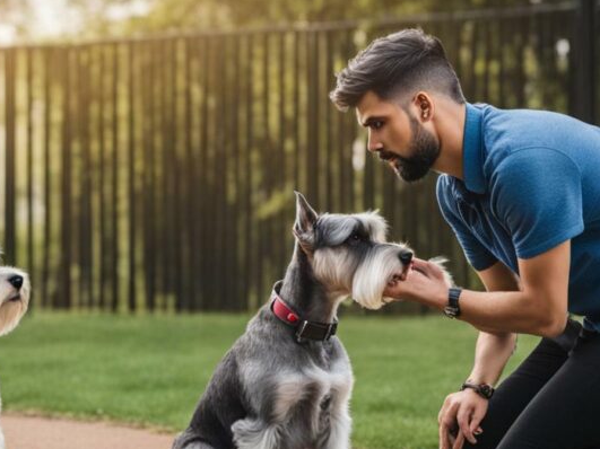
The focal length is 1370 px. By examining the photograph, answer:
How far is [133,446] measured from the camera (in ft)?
26.6

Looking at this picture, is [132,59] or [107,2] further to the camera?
[107,2]

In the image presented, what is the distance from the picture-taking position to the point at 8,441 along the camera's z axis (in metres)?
8.25

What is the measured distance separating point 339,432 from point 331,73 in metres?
9.12

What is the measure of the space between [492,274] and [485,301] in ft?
2.44

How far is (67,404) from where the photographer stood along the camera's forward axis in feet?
31.5

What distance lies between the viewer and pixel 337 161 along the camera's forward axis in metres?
14.6

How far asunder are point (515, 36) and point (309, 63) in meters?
2.19

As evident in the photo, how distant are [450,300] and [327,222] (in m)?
0.61

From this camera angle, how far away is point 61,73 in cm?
1564

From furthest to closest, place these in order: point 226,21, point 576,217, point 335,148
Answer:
point 226,21 > point 335,148 > point 576,217

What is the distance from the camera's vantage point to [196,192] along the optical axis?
49.5ft

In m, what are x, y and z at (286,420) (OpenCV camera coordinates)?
(-0.05, 0.79, 5.50)

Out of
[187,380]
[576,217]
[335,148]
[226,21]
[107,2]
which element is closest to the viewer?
[576,217]

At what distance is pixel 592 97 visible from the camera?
42.2 feet

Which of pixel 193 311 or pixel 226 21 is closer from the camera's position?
pixel 193 311

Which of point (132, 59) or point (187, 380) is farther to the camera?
point (132, 59)

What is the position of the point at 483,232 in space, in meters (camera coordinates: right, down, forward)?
(0.76, 0.04, 5.75)

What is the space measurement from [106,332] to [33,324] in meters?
1.33

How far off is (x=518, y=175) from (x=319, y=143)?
31.6ft

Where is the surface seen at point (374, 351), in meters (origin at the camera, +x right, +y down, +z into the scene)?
(0.65, 1.11, 12.00)

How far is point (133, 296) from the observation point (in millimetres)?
15140

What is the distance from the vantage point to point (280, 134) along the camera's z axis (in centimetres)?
1479
